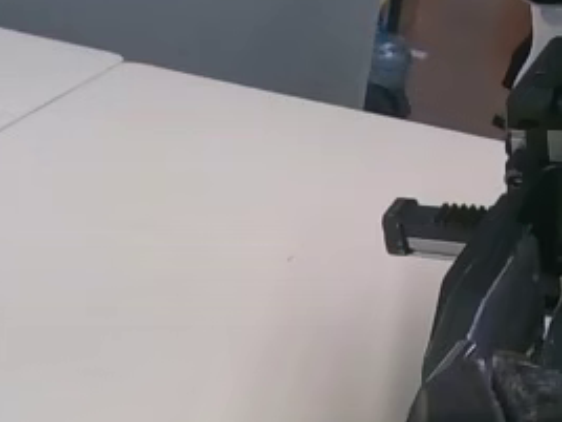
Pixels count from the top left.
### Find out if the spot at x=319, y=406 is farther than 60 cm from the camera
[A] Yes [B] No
[B] No

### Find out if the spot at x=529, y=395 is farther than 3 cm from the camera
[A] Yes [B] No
[A] Yes

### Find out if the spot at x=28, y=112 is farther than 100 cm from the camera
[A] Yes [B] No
[B] No

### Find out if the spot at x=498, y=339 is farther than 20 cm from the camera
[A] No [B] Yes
[A] No

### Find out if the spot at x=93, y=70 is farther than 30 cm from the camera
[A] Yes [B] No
[A] Yes

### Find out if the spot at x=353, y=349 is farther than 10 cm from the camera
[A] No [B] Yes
[B] Yes

